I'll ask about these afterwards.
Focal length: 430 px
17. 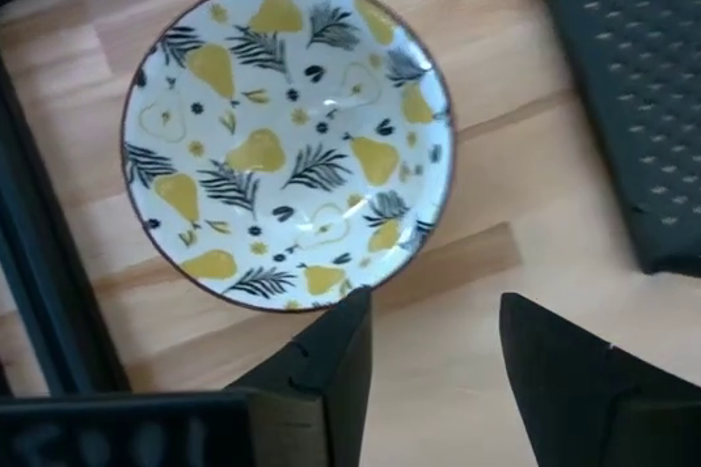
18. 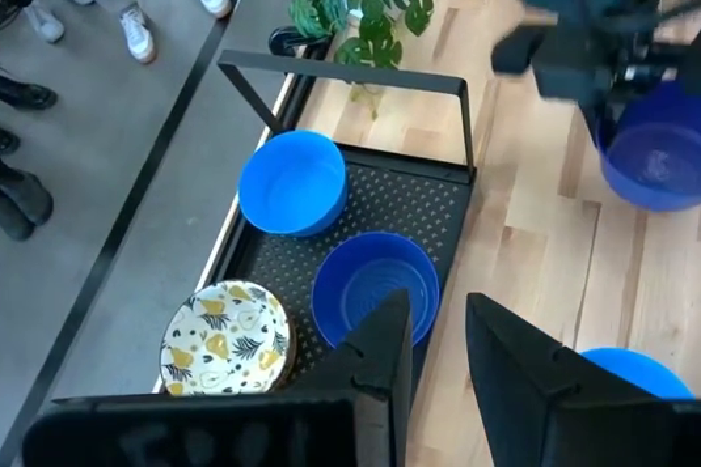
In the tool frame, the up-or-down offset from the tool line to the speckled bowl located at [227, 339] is 0.184 meters down.
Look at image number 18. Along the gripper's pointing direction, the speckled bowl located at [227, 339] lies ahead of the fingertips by 0.261 meters.
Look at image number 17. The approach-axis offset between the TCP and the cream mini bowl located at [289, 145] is 0.100 meters.
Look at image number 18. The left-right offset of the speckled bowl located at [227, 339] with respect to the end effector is 0.186 meters left.
